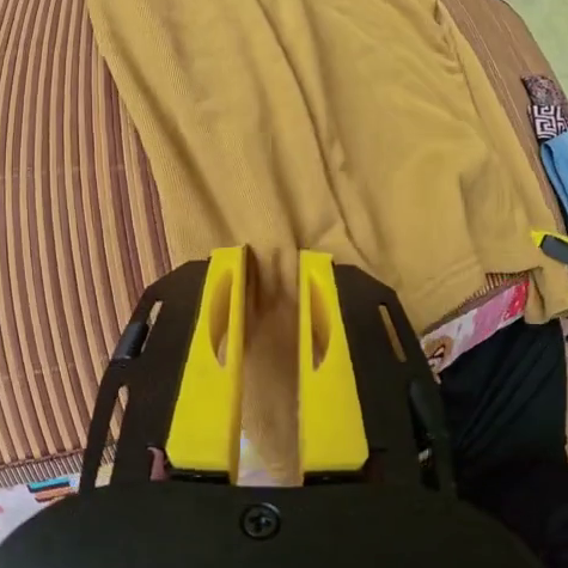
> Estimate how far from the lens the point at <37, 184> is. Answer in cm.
Its depth is about 16.3 cm.
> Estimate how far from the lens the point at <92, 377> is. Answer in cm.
Its depth is about 16.5 cm.
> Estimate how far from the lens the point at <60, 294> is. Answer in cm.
Its depth is about 16.4 cm.
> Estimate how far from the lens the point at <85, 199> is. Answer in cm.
Its depth is about 17.7 cm.
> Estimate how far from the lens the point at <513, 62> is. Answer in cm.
Its depth is about 70.0 cm.
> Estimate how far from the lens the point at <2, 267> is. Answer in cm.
Its depth is about 14.8 cm.
